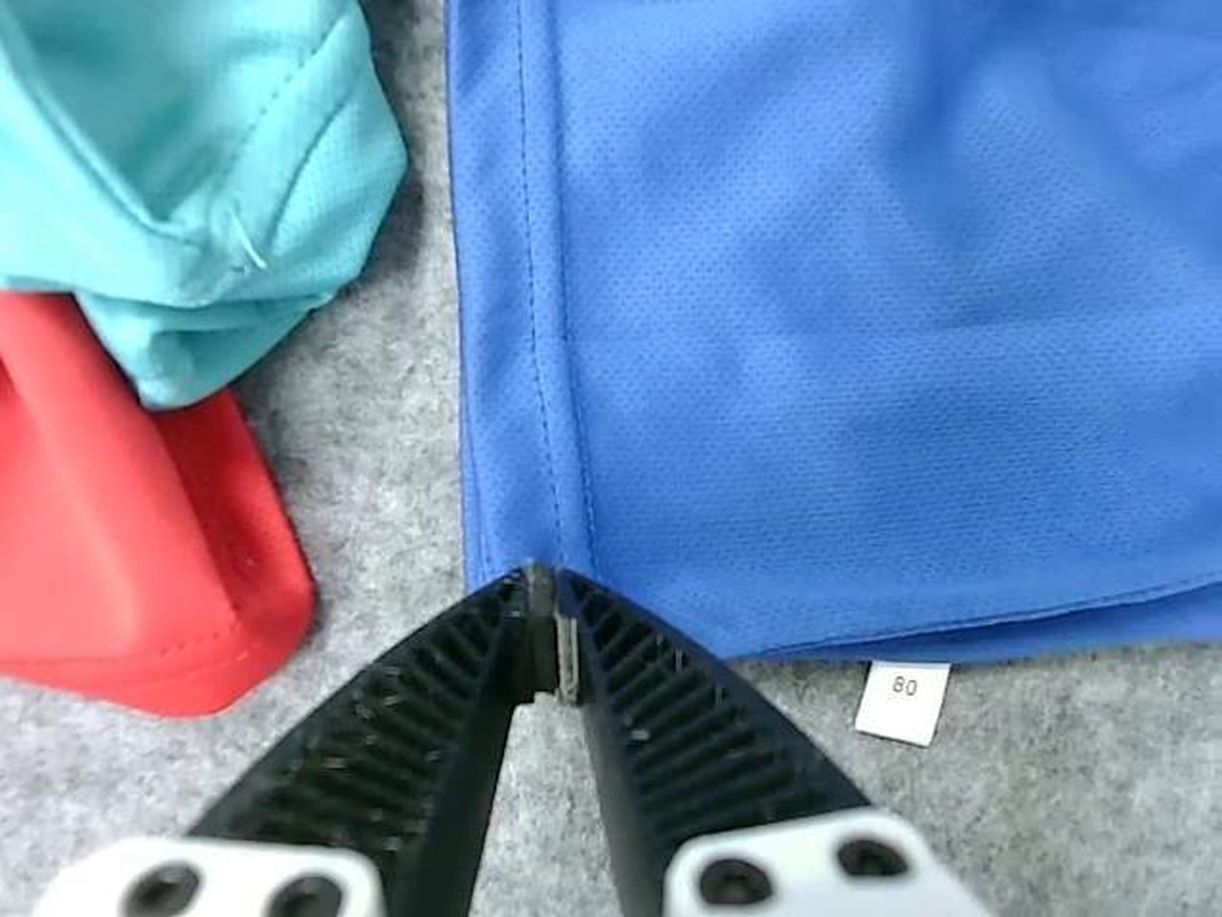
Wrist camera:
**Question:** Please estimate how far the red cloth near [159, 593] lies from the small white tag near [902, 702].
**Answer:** 12.2 centimetres

